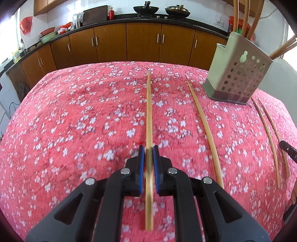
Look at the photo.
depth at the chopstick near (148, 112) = 0.164 m
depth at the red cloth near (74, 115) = 0.158 m
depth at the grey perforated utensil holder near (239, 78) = 0.158 m
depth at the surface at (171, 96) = 0.198 m
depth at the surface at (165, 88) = 0.210 m
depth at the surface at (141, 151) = 0.105 m
